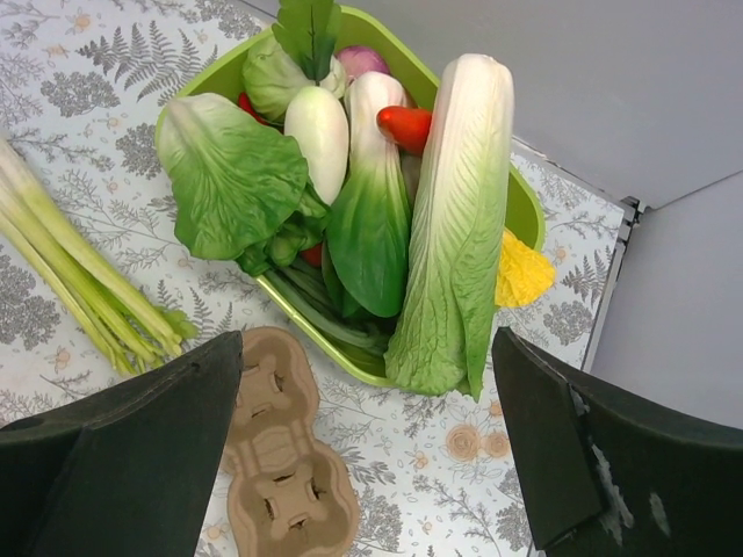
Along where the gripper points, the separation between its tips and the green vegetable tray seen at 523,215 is 29.3 cm.
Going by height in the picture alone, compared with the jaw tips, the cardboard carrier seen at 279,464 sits lower.
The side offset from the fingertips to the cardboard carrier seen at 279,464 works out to 8.0 cm left.
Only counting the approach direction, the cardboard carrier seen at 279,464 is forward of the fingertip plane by 5.2 cm.
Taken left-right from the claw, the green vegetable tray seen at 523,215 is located 16.4 cm right.
